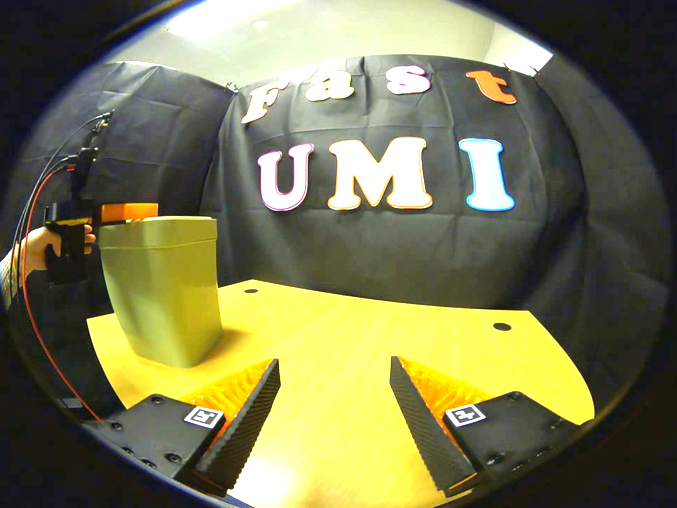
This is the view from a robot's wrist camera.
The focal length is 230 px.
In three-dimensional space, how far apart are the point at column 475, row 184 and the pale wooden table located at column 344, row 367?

Around 0.667 m

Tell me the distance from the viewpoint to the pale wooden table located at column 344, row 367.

Around 0.347 m

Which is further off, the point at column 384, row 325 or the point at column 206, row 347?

The point at column 384, row 325

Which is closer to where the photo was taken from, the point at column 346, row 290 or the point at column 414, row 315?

The point at column 414, row 315

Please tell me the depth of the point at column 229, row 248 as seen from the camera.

Around 1.063 m

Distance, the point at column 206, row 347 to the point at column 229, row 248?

Around 0.808 m

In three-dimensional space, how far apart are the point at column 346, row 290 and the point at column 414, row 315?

Around 0.293 m

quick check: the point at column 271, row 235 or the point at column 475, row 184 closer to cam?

The point at column 475, row 184

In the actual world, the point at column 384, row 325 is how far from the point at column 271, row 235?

Around 0.633 m

